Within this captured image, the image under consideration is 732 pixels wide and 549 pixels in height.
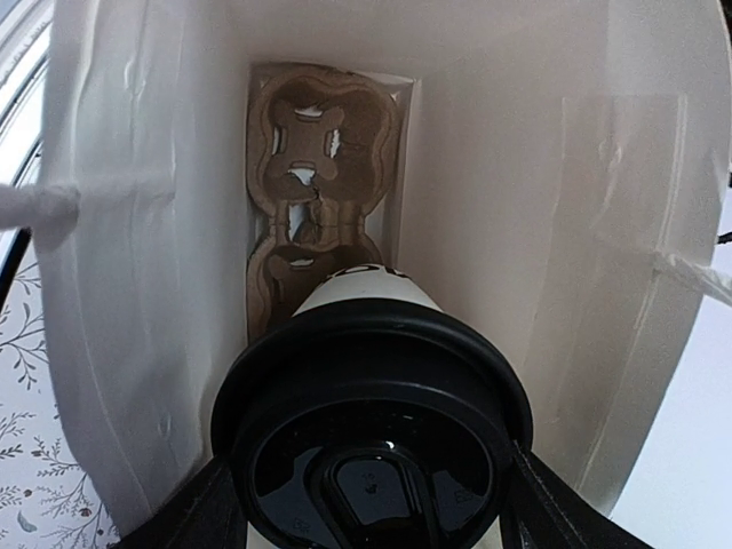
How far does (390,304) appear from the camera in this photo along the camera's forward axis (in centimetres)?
8.9

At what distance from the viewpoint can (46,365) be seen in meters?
0.20

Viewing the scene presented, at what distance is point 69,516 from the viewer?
21.9cm

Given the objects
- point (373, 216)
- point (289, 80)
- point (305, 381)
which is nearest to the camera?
point (305, 381)

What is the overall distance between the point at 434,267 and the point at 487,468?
0.548ft

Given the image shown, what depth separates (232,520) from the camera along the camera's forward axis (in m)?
0.08

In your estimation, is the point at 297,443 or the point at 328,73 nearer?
the point at 297,443

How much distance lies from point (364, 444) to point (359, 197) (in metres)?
0.20

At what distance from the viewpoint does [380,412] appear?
0.255ft

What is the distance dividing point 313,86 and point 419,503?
0.763 ft

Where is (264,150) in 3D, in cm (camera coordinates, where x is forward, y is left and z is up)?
(23.9, 6.7, 7.9)

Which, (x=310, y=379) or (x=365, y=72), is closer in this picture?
(x=310, y=379)

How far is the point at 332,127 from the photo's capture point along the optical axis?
0.802 ft

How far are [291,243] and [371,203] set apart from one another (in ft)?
0.20

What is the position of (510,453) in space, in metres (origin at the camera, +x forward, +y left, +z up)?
(0.080, -0.033, -0.042)

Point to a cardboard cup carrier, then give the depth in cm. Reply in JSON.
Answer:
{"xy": [323, 160], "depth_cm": 25.0}

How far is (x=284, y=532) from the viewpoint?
8.4 cm

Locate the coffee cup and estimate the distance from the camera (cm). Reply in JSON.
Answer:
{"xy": [372, 452], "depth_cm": 7.9}

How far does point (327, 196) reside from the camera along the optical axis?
25.8 cm
